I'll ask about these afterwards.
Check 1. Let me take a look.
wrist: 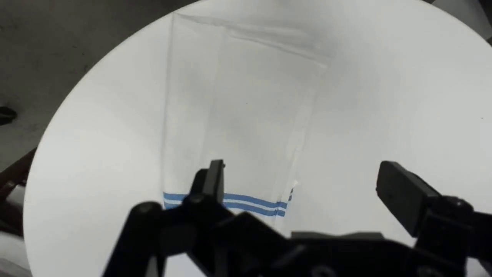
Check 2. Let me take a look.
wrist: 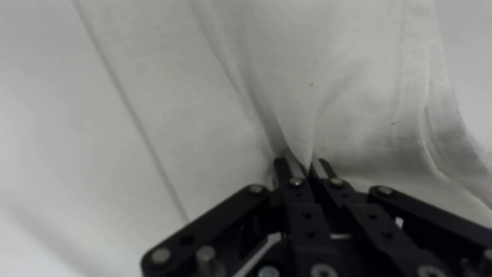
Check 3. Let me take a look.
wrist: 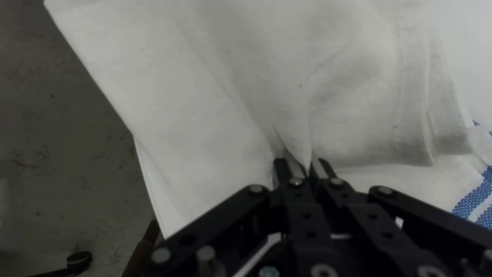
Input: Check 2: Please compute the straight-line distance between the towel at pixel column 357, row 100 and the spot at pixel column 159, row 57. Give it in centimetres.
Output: 11.3 cm
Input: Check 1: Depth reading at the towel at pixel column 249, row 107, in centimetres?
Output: 40.6 cm
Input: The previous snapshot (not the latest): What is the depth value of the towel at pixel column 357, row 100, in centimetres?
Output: 15.7 cm
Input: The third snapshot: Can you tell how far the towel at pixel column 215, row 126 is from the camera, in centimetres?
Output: 16.5 cm
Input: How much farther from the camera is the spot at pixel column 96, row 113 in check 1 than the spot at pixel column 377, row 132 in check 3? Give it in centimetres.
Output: 24.2 cm
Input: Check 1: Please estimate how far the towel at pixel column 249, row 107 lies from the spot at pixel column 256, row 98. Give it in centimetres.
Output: 1.5 cm
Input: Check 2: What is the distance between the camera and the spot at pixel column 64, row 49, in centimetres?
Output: 15.6 cm
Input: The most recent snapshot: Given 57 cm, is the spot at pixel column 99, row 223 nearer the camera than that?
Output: nope
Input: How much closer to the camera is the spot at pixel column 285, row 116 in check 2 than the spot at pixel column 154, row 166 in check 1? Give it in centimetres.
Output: 27.1 cm
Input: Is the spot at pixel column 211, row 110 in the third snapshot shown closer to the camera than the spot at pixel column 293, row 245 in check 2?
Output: nope
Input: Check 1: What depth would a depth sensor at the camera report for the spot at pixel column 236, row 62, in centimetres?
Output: 38.3 cm
